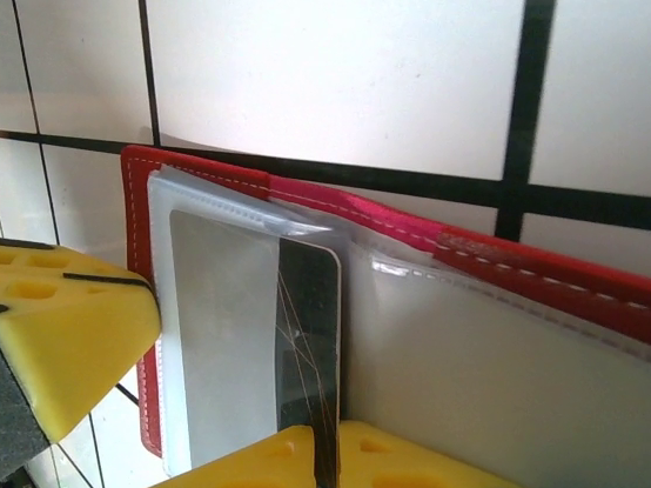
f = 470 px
> Say the card holder at [507, 255] slides left. Does it end up farther from the gripper?
A) Yes
B) No
B
> On the screen, to get to the card holder at [507, 255], which vertical direction does the dark credit card at [309, 332] need to take?
A) up
B) down
A
> Direction check: does moving the card holder at [507, 255] to the dark credit card at [309, 332] mean going left or right in the image?
A) right
B) left
B
